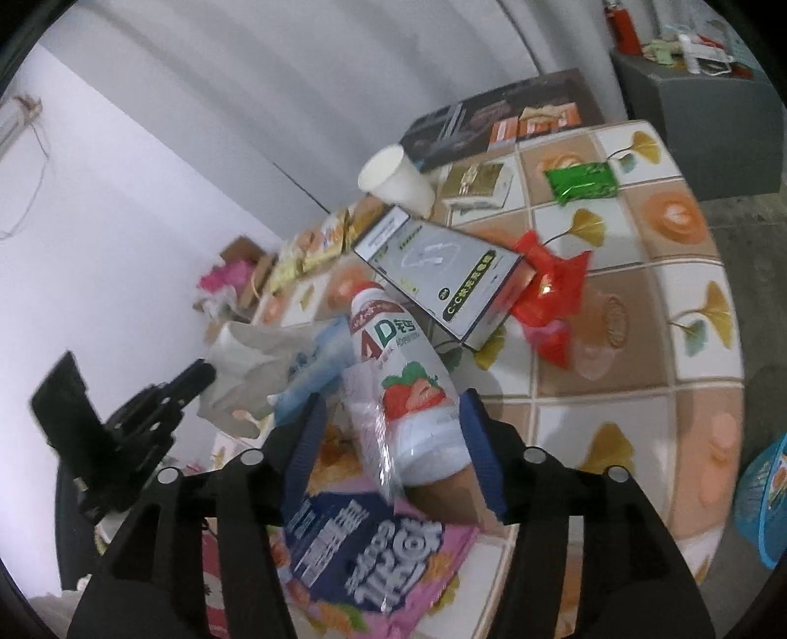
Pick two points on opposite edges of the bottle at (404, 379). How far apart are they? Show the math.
Physical size ≈ 4.5 cm
Endpoints: (379, 389), (444, 366)
Size in pixels = √((444 - 379)² + (389 - 366)²) = 69 px
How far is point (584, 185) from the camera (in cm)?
21.8
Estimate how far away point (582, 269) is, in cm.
15.9
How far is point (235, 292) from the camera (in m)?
1.189
